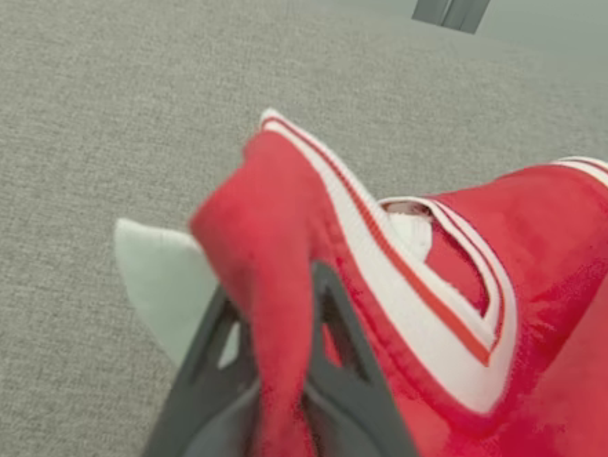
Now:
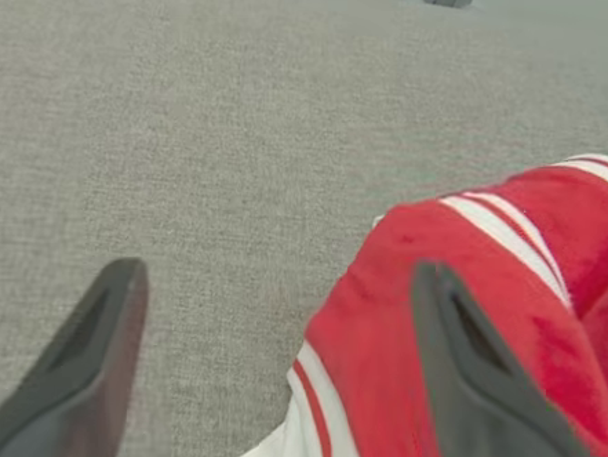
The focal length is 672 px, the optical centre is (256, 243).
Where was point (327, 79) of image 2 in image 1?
[329, 73]
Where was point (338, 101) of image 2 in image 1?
[338, 93]
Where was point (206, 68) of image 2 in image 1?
[213, 51]
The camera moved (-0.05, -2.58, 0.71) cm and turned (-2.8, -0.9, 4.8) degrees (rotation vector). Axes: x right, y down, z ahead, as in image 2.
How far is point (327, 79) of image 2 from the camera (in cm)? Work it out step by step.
Match in image 1: (329, 73)
Lens distortion: small
Corrected for the turn = (329, 73) rotated by (2.8, 0.9, -4.8) degrees = (325, 31)
Disparity in y = 31 − 79 = -48 px
Pixels from centre = 31 − 243 = -212 px
Depth = (focal length × move down − pixels from centre × move ahead) / disparity = (672 × (-2.58) − (-212) × 0.71) / (-48) = (-1733.76 − (-150.52)) / (-48) = -1583.24 / (-48) = 33.0 cm
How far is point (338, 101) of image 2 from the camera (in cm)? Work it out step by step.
Match in image 1: (338, 93)
Lens distortion: small
Corrected for the turn = (338, 93) rotated by (2.8, 0.9, -4.8) degrees = (335, 51)
Disparity in y = 51 − 101 = -50 px
Pixels from centre = 51 − 243 = -192 px
Depth = (focal length × move down − pixels from centre × move ahead) / disparity = (672 × (-2.58) − (-192) × 0.71) / (-50) = (-1733.76 − (-136.32)) / (-50) = -1597.44 / (-50) = 31.9 cm
